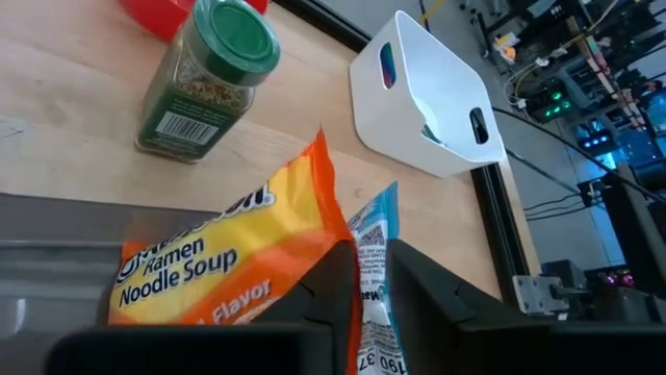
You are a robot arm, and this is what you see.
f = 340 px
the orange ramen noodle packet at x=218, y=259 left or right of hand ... Left
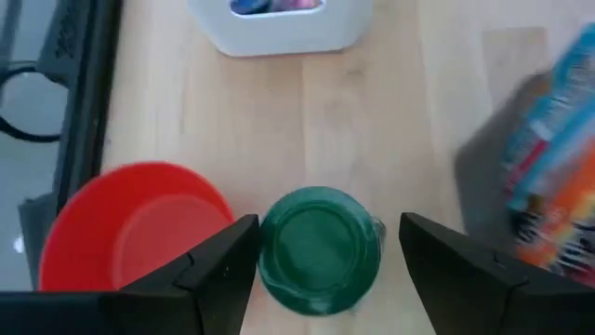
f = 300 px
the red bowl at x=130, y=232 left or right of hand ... Left
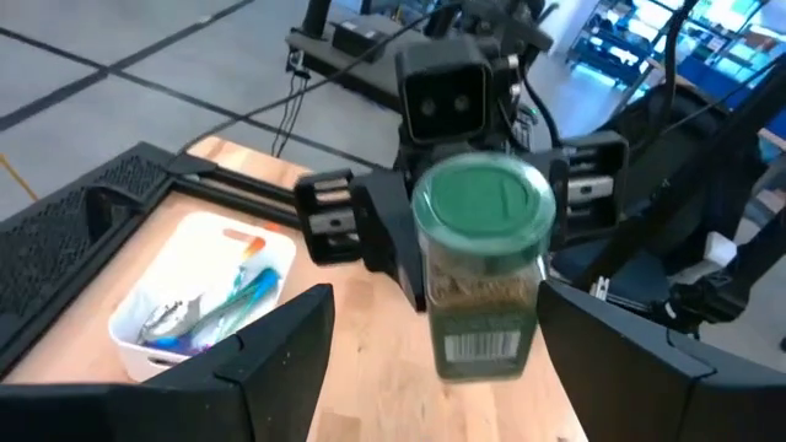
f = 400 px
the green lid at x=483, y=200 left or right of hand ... Right
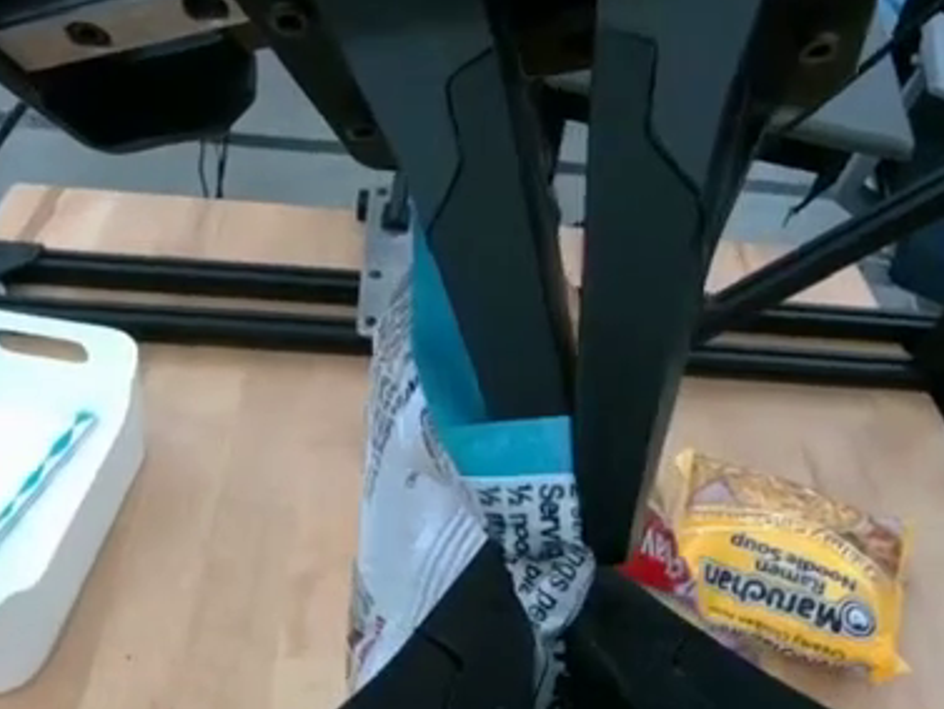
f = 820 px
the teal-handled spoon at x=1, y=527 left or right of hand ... Left
